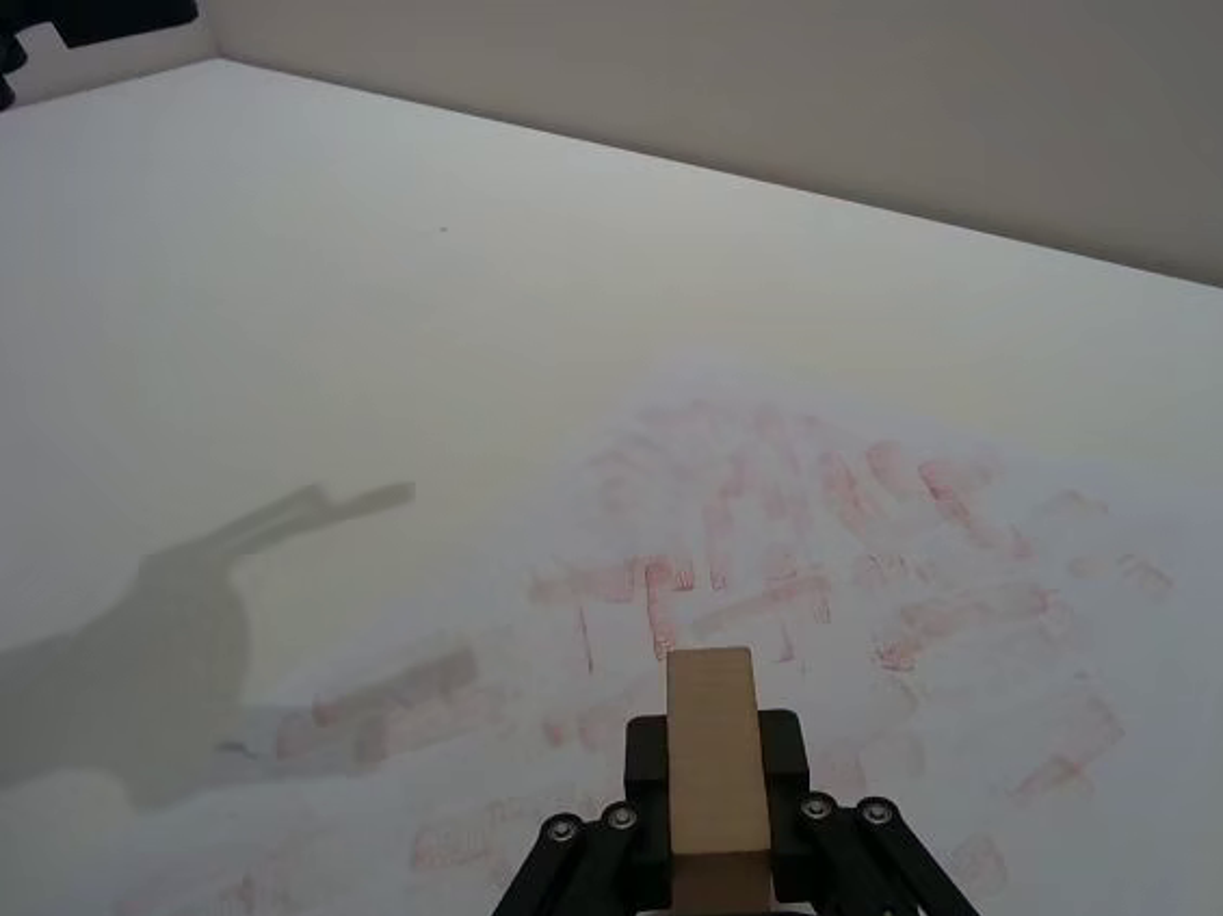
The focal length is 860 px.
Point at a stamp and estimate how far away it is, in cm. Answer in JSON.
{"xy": [717, 771], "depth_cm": 15.7}
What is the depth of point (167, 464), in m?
0.298
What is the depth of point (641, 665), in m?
0.226
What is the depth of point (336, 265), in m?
0.411
